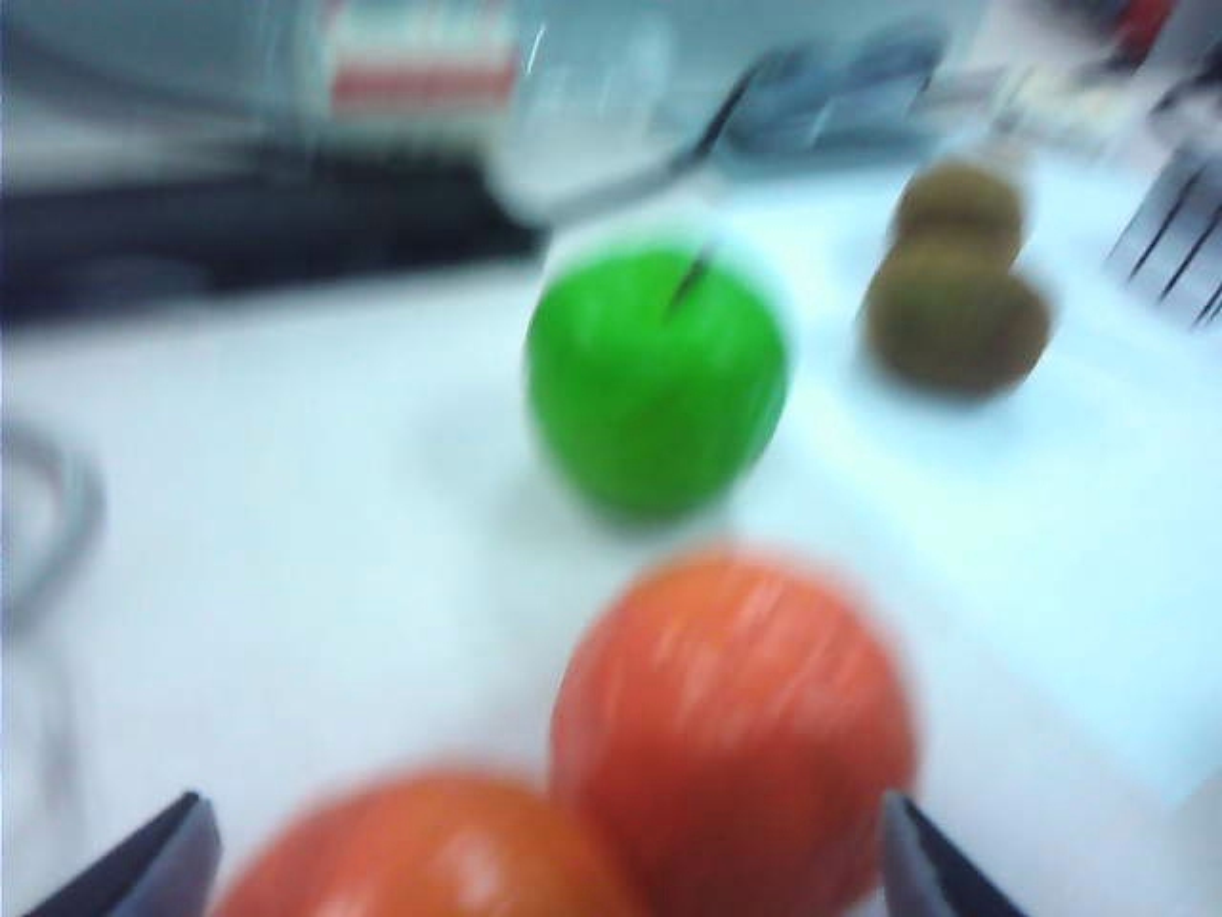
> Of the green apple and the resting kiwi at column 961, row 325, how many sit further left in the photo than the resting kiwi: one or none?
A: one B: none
A
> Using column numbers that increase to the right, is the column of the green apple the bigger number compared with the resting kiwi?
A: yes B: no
B
